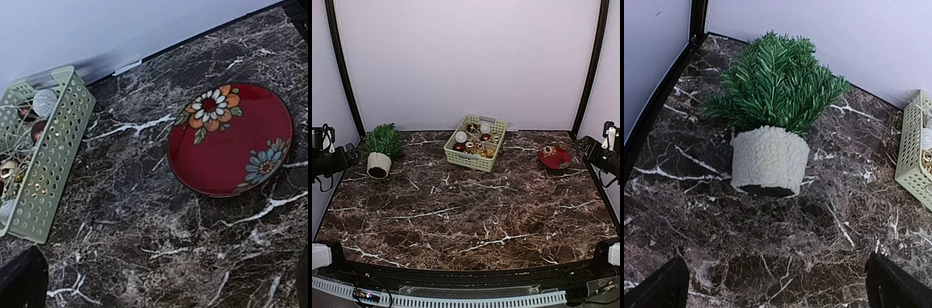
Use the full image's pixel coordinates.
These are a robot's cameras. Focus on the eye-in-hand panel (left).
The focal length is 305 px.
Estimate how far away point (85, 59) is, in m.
0.570
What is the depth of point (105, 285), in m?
0.332
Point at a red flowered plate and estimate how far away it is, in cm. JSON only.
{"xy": [231, 138], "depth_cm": 37.1}
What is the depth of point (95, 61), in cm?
57.7
